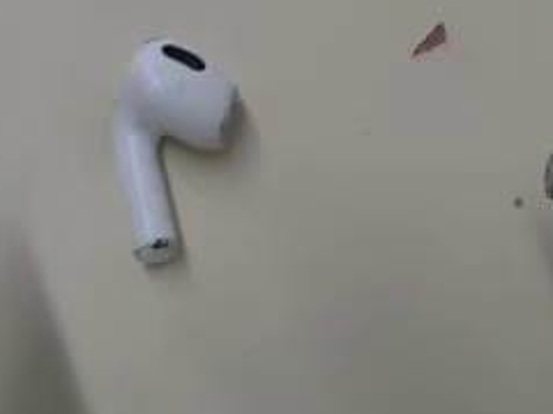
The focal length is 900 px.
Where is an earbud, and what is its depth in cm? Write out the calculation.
Location: (171, 93)
Edge pixels: (131, 226), (196, 53)
Apparent size = √((196 - 131)² + (226 - 53)²) = 185 px
Actual size ≈ 2.7 cm
Depth = focal length × actual size / apparent size = 900 × 2.7 / 185 = 13.1 cm
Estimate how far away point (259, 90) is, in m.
0.134
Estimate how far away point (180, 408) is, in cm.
11.4
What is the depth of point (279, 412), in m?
0.111
